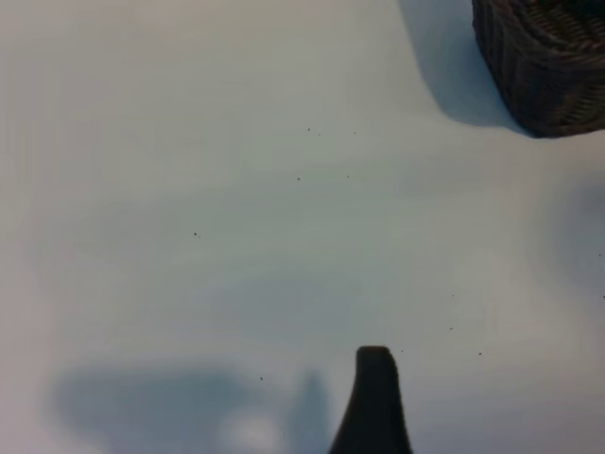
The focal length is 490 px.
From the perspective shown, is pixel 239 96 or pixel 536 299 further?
pixel 239 96

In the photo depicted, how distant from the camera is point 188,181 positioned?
1.278 feet

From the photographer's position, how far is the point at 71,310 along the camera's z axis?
0.326 metres

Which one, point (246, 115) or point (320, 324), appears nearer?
point (320, 324)

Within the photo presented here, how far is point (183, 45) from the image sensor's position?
1.592ft

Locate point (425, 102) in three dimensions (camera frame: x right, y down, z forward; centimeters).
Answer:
(10.5, -10.0, 43.9)

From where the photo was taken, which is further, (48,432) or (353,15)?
(353,15)

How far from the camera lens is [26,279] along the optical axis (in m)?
0.339

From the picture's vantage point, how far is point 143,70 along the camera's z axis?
467 millimetres

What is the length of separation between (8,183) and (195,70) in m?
0.187

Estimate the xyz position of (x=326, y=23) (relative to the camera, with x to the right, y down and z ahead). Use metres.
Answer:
(0.019, -0.196, 0.502)

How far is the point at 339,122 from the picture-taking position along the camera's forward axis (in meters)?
0.426

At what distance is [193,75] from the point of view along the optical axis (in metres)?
0.463

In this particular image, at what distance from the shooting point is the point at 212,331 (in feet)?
1.036

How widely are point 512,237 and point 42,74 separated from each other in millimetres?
440

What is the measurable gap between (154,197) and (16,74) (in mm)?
213

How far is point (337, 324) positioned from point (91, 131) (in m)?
0.271

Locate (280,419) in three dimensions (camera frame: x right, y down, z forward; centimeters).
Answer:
(-1.6, 11.9, 28.5)

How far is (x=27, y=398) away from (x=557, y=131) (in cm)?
41.9

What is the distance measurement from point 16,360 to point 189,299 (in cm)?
10.9

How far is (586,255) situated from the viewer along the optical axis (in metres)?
0.346
